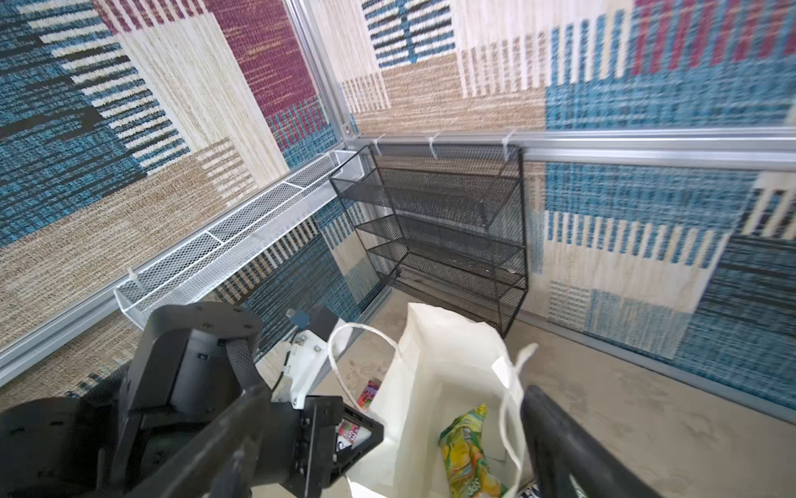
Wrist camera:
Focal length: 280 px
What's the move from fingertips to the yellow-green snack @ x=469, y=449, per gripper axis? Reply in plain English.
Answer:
11.5 centimetres to the right, 34.7 centimetres down and 17.9 centimetres forward, relative to the hand.
